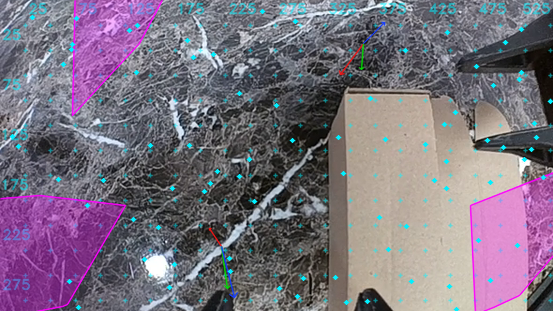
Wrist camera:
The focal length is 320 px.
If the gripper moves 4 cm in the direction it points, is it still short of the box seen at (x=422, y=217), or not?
yes
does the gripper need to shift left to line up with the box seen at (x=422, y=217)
no
